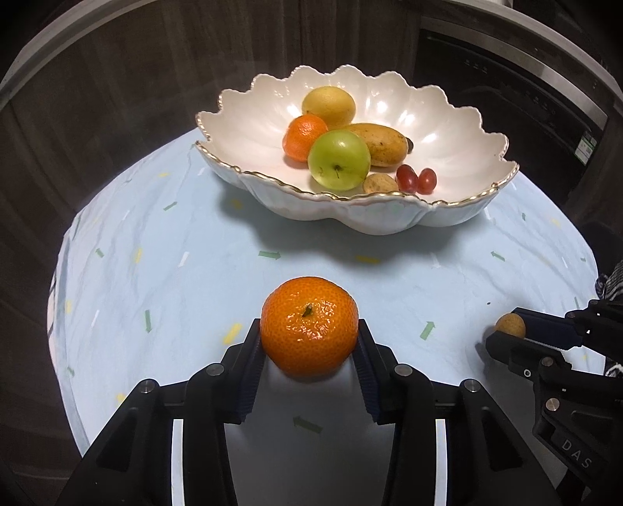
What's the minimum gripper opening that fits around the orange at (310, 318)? 43 mm
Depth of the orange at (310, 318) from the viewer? 95 mm
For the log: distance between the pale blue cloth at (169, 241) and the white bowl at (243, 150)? 104 mm
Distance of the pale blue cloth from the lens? 173 mm
